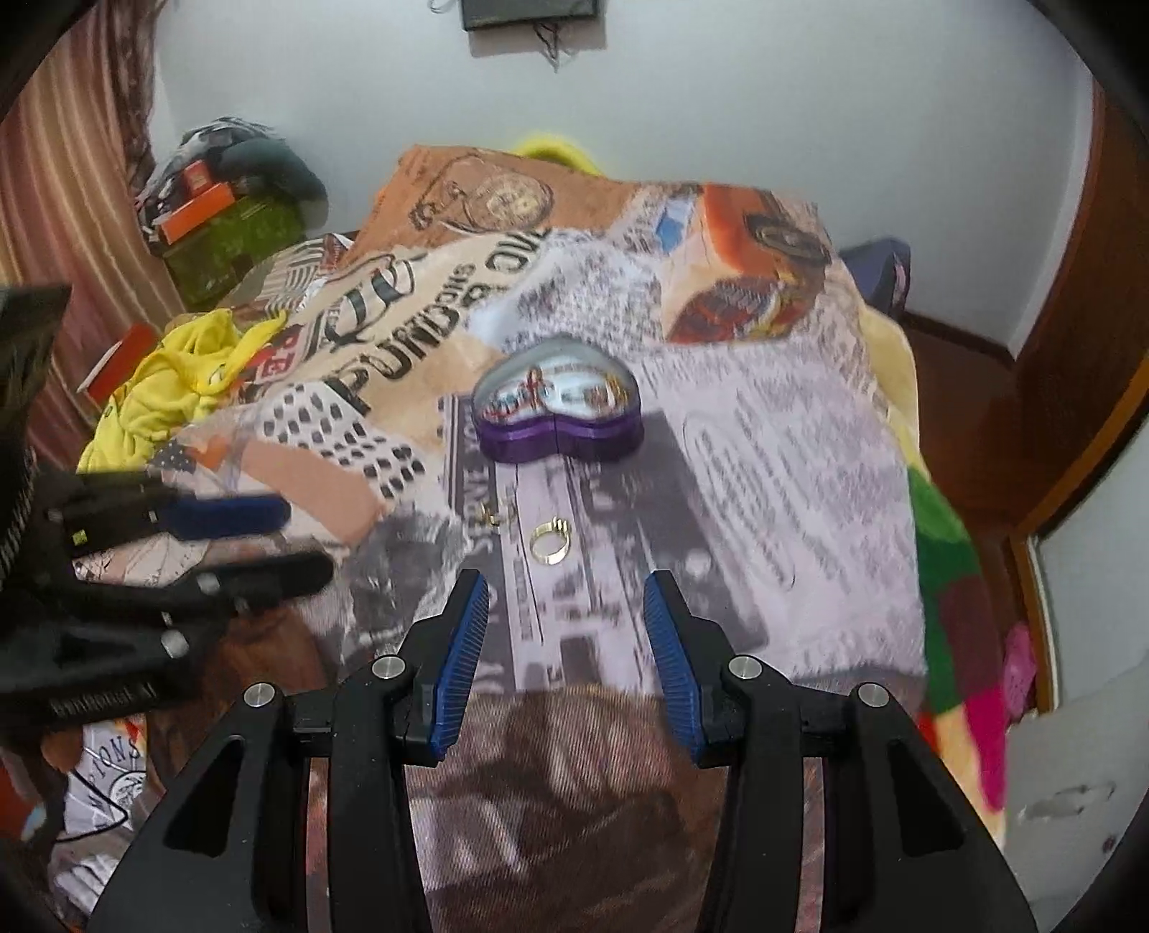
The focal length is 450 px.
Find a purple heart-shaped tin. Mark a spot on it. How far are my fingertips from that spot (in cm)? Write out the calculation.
Where the fingertips would meet: pixel (564, 596), depth ≈ 12.9 cm
Purple heart-shaped tin: pixel (556, 396), depth ≈ 27.4 cm
Forward = object depth - fingertip depth = 27.4 - 12.9 = 14.5 cm
Right of the fingertips ≈ -0.3 cm
Down from the fingertips ≈ -8.5 cm
Straight-line distance = √(forward² + right² + down²) = √(14.5² + (-0.3)² + (-8.5)²) = 16.8 cm
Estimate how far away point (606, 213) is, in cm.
61.5
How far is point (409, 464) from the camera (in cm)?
25.7
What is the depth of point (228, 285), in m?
1.18
